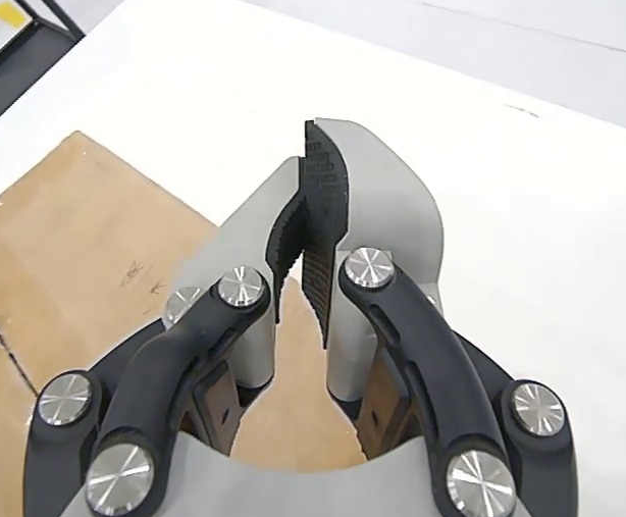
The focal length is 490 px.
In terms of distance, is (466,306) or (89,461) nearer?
(89,461)

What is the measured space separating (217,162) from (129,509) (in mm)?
476

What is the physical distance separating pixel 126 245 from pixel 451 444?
26.0cm

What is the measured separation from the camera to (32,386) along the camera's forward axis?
11.17 inches

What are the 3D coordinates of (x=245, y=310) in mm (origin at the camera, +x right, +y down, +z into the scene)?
(-13, 9, 87)

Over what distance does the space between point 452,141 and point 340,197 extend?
14.00 inches

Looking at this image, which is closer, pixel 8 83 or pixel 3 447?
pixel 3 447

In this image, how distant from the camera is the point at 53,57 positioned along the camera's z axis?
1273 mm

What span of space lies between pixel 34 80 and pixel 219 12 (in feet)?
2.98

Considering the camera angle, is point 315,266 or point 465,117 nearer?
point 315,266

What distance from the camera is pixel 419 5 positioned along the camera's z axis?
134.0 centimetres

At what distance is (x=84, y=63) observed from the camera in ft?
2.20

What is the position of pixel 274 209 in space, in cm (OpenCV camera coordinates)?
(-1.0, -1.0, 10.7)

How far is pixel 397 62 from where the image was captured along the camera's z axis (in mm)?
480

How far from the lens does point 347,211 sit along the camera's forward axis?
9.7cm

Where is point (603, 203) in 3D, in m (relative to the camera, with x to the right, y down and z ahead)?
(0.216, -0.037, 0.363)

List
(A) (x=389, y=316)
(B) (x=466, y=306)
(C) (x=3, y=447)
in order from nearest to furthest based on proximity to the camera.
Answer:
1. (A) (x=389, y=316)
2. (C) (x=3, y=447)
3. (B) (x=466, y=306)

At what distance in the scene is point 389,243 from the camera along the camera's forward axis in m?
0.10

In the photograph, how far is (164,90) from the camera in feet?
1.93

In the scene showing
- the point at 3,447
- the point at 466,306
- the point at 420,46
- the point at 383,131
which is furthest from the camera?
the point at 420,46

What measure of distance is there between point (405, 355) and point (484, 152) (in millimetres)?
372

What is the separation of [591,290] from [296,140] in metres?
0.29

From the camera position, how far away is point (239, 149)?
0.51 m
